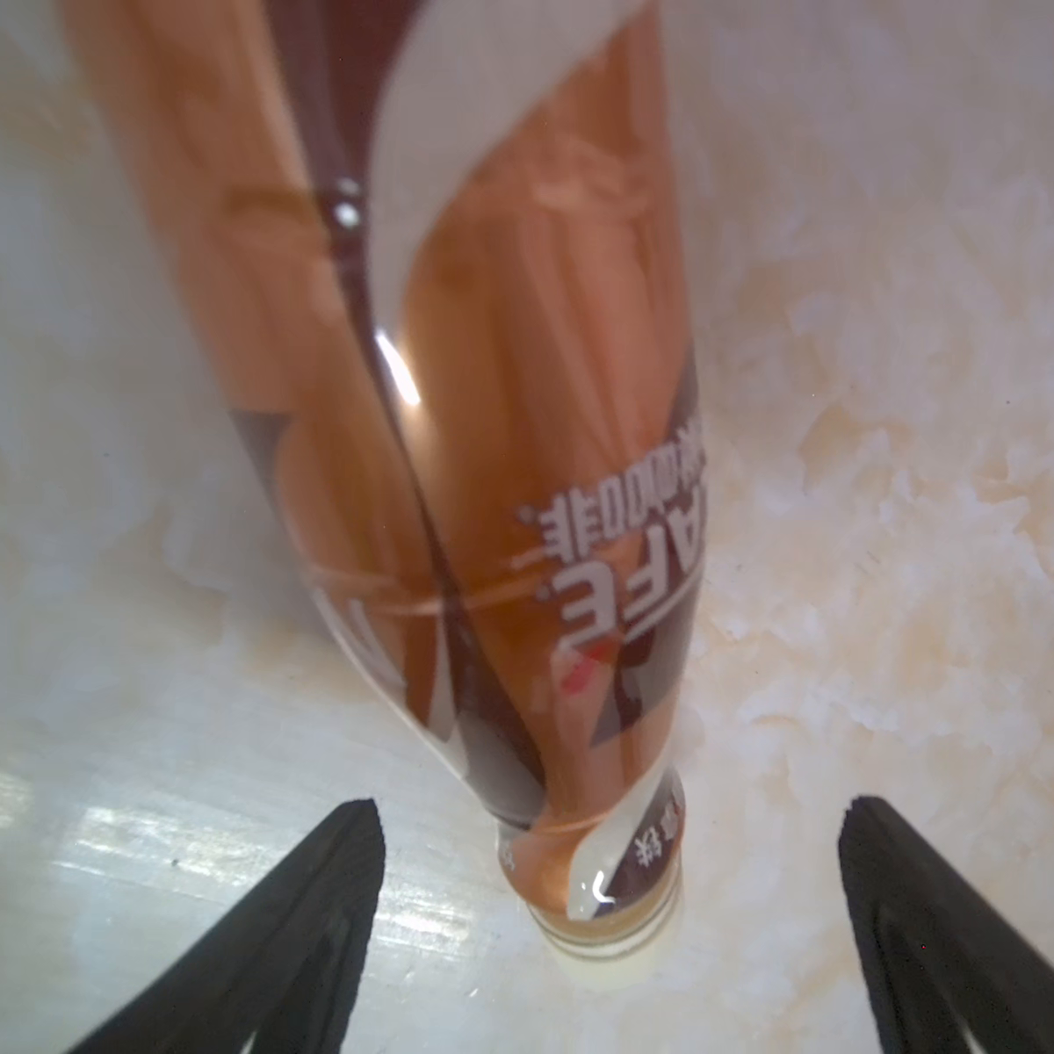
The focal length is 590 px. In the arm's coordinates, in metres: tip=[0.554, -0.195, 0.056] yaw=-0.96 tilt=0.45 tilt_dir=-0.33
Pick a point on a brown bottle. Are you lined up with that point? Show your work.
Brown bottle: at (400, 166)
Going straight down, the gripper lands at: (596, 833)
Gap right in the image ≈ -0.026 m
Gap up in the image ≈ 0.085 m
Image right, in the arm's axes = (cos(yaw), sin(yaw)) = (cos(-0.96), sin(-0.96)) = (0.574, -0.819)
Image up, in the arm's axes = (-sin(yaw), cos(yaw)) = (0.819, 0.574)
Move = gap right * image right + gap up * image up = -0.026 * (0.574, -0.819) + 0.085 * (0.819, 0.574) = (0.055, 0.070) m
New position = tip + move = (0.554, -0.195) + (0.055, 0.070) = (0.609, -0.125) m
Distance to move = sqrt(0.055^2 + 0.070^2) = 0.089 m
Lined up (within 0.02 m)? 0.089 >= 0.02, so no
